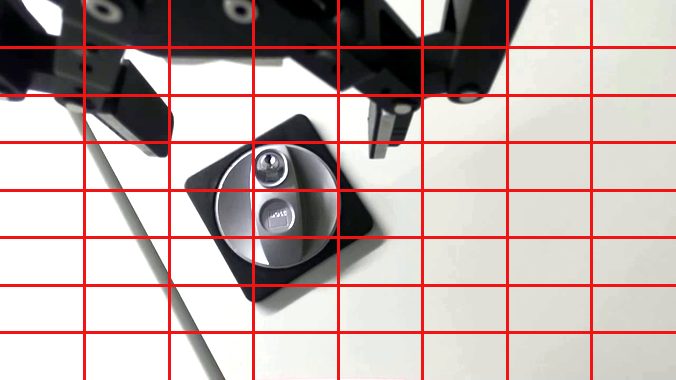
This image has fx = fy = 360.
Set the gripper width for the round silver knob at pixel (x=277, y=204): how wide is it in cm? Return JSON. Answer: {"value_cm": 7.4}
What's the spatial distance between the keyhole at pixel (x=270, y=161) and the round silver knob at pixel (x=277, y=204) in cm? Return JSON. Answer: {"value_cm": 2.6}
